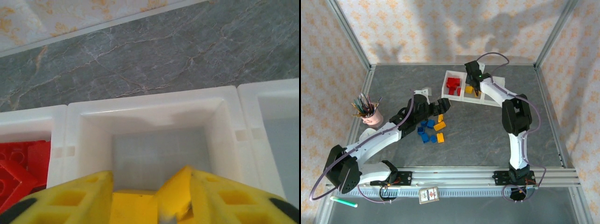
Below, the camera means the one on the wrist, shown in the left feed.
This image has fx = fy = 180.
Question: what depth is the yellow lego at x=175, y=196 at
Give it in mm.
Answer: 134 millimeters

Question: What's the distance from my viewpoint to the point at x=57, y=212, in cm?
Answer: 5.7 centimeters

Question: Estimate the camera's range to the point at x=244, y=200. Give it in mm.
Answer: 69 millimeters

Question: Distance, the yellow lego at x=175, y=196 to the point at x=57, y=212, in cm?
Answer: 9.5 centimeters

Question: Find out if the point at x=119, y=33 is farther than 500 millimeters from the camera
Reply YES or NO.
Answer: NO

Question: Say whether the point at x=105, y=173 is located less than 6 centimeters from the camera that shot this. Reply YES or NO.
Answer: NO

